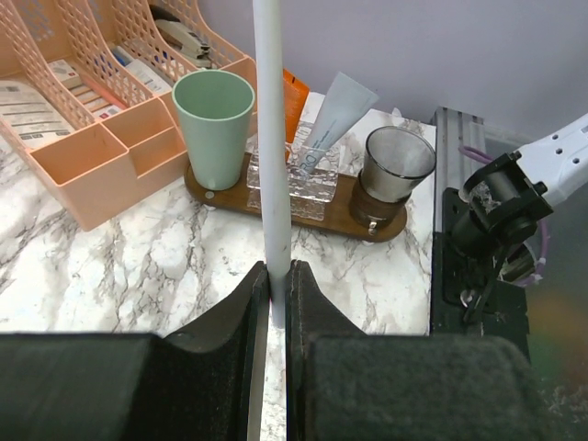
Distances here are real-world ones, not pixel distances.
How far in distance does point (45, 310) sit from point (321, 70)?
1.899ft

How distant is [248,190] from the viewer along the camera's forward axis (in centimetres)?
47.9

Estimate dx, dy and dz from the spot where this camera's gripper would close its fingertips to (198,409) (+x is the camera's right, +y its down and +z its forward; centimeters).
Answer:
(-0.4, 0.2, -10.8)

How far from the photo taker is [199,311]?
405 mm

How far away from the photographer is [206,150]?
398 mm

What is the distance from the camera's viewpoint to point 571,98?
2.013ft

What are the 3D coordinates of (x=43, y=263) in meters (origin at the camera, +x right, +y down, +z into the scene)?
(-0.291, 0.043, 0.409)

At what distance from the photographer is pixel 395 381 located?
31 millimetres

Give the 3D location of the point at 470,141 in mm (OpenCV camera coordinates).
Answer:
(316, -152, 652)

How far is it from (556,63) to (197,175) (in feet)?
1.944

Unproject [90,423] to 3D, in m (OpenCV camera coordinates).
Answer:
(-0.017, 0.016, 0.029)

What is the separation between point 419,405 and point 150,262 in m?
0.441

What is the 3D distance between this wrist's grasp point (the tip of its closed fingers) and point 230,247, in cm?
31.7

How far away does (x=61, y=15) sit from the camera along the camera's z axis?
21.11 inches

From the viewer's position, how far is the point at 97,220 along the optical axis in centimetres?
43.8

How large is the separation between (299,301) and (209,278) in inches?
13.77

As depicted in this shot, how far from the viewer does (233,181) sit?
1.537ft

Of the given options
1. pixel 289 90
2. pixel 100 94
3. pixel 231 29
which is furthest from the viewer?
pixel 231 29

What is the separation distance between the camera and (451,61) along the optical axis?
24.09 inches

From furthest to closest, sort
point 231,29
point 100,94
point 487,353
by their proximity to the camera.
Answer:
point 231,29
point 100,94
point 487,353

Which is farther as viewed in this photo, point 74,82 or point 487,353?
point 74,82

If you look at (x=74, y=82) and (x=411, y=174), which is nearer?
(x=411, y=174)

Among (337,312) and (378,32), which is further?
(378,32)

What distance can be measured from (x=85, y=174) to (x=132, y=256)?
0.355ft

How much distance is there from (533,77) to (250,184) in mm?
529

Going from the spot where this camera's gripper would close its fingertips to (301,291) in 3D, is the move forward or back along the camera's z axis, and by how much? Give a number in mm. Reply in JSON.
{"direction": "back", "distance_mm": 42}

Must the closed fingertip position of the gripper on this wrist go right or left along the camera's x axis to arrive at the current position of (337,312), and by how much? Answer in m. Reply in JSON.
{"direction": "right", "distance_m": 0.018}
